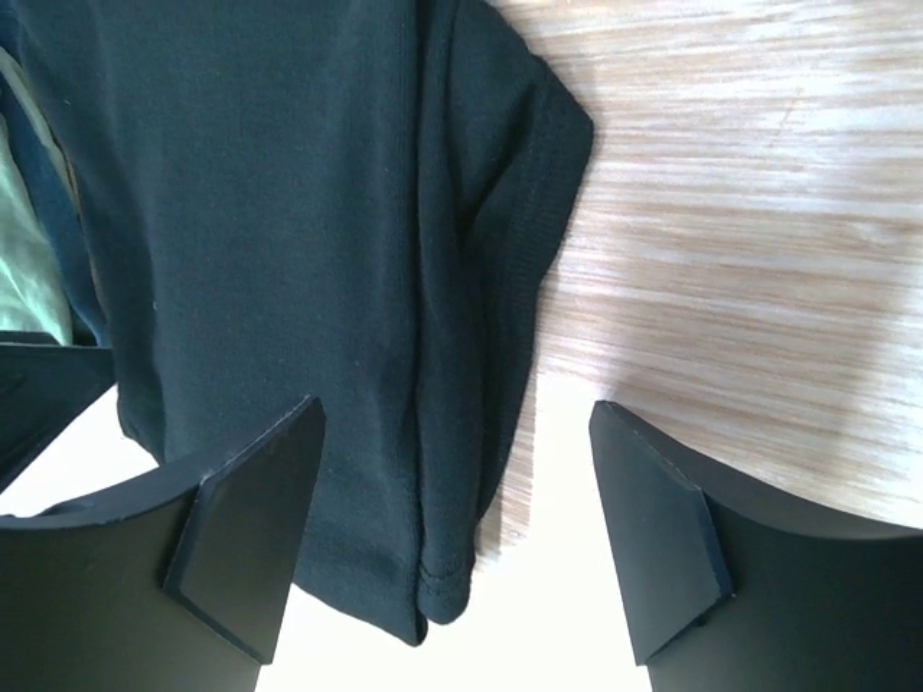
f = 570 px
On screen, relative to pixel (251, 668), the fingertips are higher.
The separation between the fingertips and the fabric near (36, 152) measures 0.267 m.
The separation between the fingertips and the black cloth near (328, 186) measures 0.071 m.
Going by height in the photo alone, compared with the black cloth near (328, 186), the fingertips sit lower.
